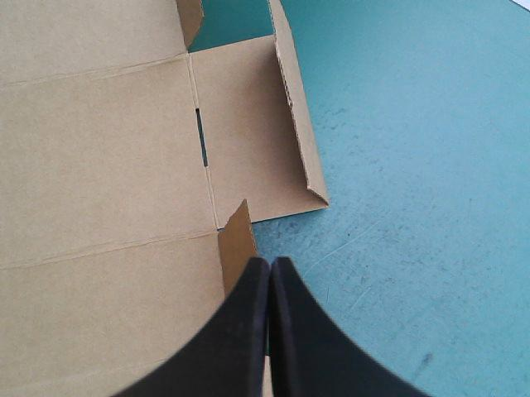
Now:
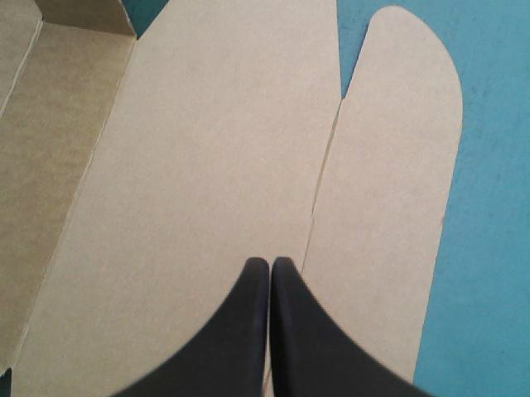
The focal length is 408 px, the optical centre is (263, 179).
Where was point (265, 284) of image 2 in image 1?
on the gripper
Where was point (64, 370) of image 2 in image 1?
out of view
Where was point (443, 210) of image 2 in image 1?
out of view
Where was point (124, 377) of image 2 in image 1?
out of view
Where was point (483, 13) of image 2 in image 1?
out of view
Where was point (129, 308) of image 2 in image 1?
out of view
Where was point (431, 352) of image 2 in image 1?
out of view
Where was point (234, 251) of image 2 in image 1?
out of view
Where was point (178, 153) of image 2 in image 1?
hidden
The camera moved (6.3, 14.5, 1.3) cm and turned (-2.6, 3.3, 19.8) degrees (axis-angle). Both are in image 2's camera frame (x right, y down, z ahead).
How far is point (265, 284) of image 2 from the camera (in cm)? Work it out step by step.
In image 1: it moves with the camera, so can't triangulate
Depth ≈ 10.1 cm
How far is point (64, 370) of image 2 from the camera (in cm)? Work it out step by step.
In image 1: out of view, so can't triangulate
Depth ≈ 30.7 cm
